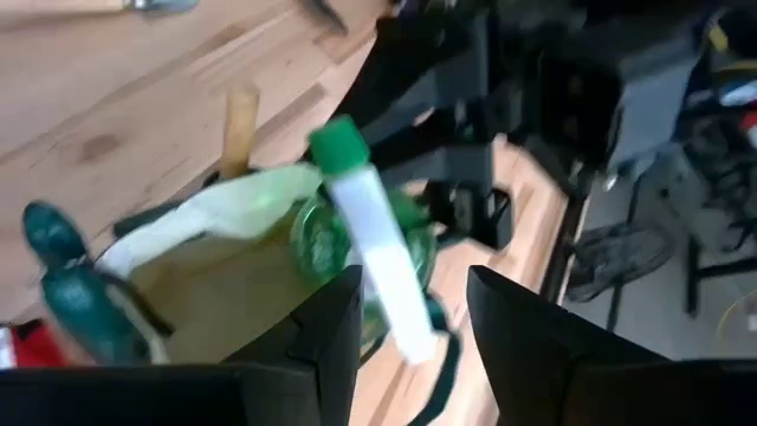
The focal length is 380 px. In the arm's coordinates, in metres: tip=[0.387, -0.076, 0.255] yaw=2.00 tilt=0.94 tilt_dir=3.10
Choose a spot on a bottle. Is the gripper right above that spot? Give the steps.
Bottle: pixel (373, 237)
Going straight down, the gripper lands at: (389, 291)
Offset right in the image ≈ -0.011 m
Offset up in the image ≈ 0.014 m
Image right, in the arm's axes = (cos(yaw), sin(yaw)) = (cos(2.00), sin(2.00)) = (-0.416, 0.909)
Image up, in the arm's axes = (-sin(yaw), cos(yaw)) = (-0.909, -0.416)
Move = offset right × image right + offset up × image up = -0.011 × (-0.416, 0.909) + 0.014 × (-0.909, -0.416) = (-0.008, -0.016) m
New position = tip + move = (0.387, -0.076) + (-0.008, -0.016) = (0.379, -0.092) m
Length of the move = √((-0.008)² + (-0.016)²) = 0.018 m
Lined up (within 0.02 m)? 0.018 < 0.02, so yes
